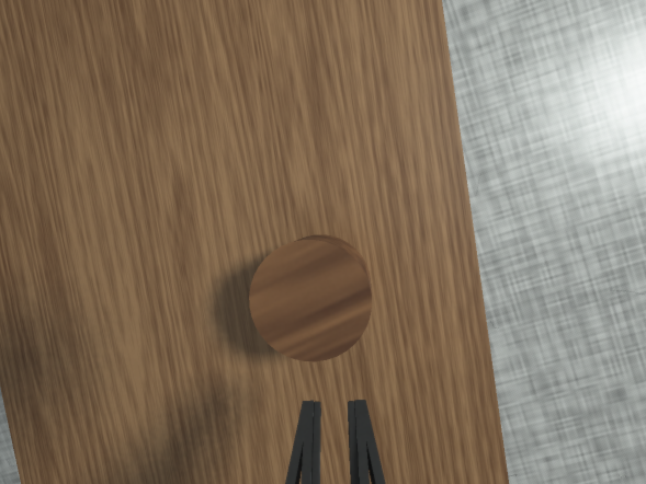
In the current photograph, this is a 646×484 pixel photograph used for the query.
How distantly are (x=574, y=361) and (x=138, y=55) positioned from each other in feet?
0.781

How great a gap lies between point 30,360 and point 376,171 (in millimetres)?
194

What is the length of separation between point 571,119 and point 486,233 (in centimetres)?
5.8

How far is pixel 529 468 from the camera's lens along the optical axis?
0.173 meters

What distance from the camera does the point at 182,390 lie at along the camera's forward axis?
188 millimetres

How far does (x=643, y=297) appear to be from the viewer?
162mm

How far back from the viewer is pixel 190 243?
18.3cm

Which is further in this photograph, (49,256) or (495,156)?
(49,256)

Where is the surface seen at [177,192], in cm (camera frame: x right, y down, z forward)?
(-6.8, -2.3, 18.2)

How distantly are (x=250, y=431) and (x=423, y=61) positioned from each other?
0.186 meters

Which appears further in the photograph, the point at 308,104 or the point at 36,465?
the point at 36,465

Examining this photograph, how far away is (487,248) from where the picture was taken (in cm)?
16.8

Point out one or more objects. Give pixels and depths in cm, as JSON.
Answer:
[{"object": "cylinder", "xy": [312, 298], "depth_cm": 14.2}]

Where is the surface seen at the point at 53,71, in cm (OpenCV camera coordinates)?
(-12.6, -8.0, 18.4)

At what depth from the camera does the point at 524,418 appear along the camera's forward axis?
171 millimetres

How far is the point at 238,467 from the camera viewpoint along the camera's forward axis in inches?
7.40

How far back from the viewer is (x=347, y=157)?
0.563 ft
